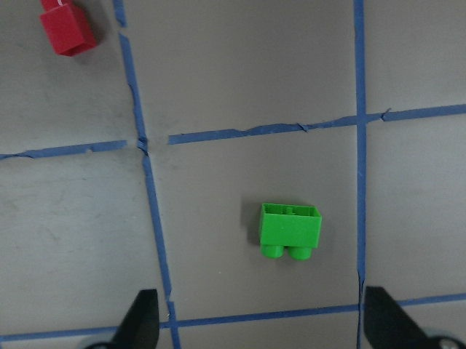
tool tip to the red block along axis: 165mm
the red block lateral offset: 167mm left
